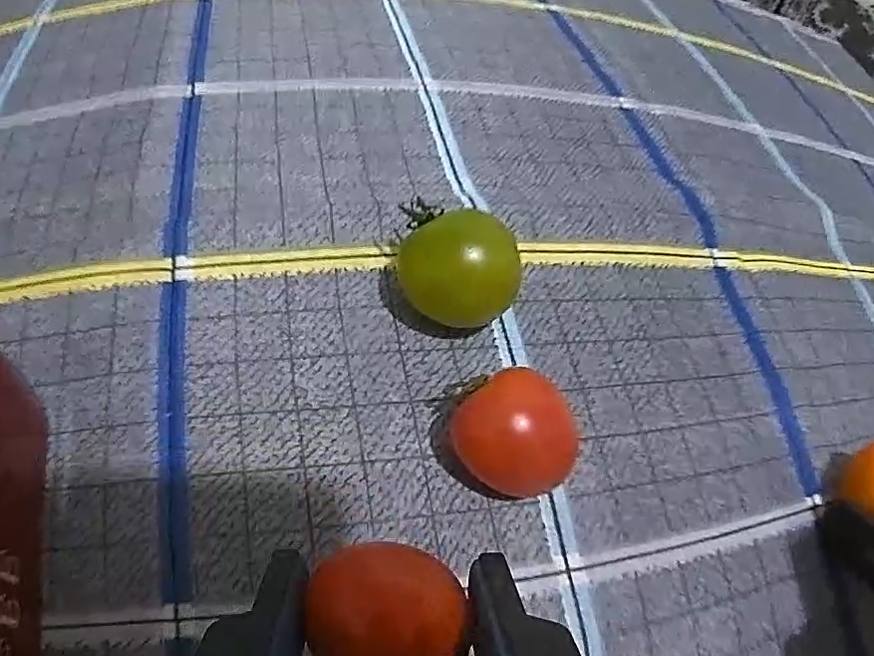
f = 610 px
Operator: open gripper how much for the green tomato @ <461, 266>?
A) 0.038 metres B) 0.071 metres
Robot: A) 0.038 metres
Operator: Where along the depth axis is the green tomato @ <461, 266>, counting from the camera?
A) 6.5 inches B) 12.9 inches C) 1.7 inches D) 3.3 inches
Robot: A) 6.5 inches
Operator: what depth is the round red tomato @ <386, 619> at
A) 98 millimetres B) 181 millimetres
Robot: A) 98 millimetres
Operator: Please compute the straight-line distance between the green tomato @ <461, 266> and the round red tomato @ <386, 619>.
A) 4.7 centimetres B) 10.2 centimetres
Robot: B) 10.2 centimetres
